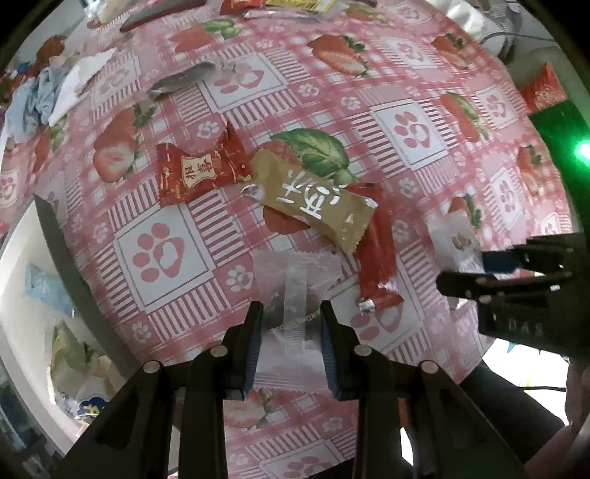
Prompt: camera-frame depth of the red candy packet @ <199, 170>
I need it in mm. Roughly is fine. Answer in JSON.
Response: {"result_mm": 132}

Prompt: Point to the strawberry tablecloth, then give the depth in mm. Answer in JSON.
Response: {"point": [368, 74], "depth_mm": 176}

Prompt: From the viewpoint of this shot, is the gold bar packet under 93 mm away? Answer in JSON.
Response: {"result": false}

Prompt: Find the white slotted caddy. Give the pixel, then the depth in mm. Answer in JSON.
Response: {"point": null, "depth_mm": null}

